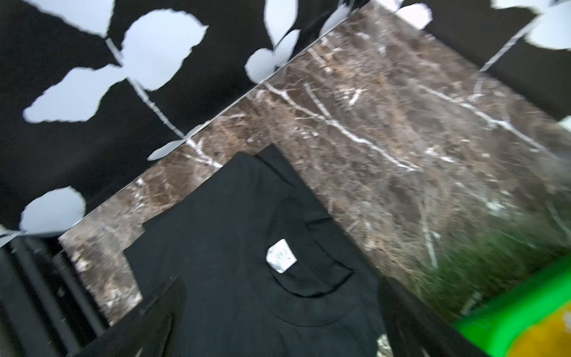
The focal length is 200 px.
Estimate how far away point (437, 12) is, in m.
0.400
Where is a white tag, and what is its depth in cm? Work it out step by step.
Pixel: (280, 258)
Endpoints: (272, 245), (288, 267)
Span in the image = √((288 − 272)² + (267 − 245)²) = 27 px
Real span ≈ 3.2 cm
Depth = focal length × real span ÷ span in the image = 200 × 3.2 ÷ 27 = 23.7 cm
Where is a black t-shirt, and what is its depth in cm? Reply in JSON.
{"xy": [308, 310], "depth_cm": 22.6}
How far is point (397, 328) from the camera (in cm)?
8.3
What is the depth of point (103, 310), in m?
0.224
